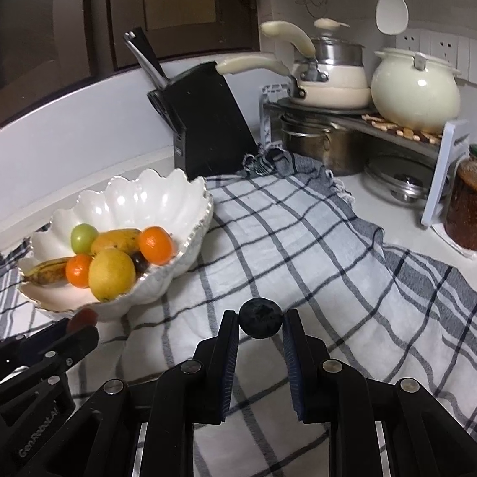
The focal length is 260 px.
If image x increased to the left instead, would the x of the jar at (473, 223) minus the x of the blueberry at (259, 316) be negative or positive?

Negative

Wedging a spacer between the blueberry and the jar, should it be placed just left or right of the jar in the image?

Left

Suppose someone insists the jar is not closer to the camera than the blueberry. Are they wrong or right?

Right

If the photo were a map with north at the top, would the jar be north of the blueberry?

Yes

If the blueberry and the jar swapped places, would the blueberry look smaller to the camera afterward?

Yes

